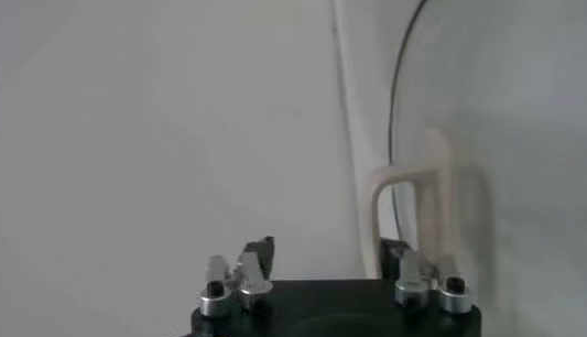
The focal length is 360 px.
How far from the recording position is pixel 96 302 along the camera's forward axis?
58.2 cm

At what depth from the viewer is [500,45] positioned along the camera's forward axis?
0.162 m

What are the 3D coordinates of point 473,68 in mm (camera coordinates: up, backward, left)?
(53, -187, -95)

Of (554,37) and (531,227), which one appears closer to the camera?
(554,37)

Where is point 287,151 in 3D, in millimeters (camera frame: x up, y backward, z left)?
(25, -538, 8)

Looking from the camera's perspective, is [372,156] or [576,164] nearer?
[576,164]

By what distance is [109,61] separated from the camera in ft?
1.636

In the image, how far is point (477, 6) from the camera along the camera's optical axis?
17.4 cm

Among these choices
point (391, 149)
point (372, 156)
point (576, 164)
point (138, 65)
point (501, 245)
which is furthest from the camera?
point (138, 65)

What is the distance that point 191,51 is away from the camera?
50.1 centimetres

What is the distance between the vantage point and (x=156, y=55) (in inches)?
19.68

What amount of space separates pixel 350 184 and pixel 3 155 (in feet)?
1.648

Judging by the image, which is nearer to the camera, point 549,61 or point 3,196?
point 549,61

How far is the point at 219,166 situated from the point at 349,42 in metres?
0.255

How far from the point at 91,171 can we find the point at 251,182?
0.232m

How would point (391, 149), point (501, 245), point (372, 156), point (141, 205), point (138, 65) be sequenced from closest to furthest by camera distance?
1. point (501, 245)
2. point (391, 149)
3. point (372, 156)
4. point (138, 65)
5. point (141, 205)

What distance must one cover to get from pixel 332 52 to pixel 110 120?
32.9 cm

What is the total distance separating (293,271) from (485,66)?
1.542 ft

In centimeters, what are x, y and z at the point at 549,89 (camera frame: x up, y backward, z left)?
(3.1, -13.8, -10.1)

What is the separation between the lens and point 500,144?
174 mm

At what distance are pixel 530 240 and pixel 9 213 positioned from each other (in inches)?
25.61

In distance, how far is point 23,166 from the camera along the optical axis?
52.7 centimetres

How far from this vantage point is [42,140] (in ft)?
1.705
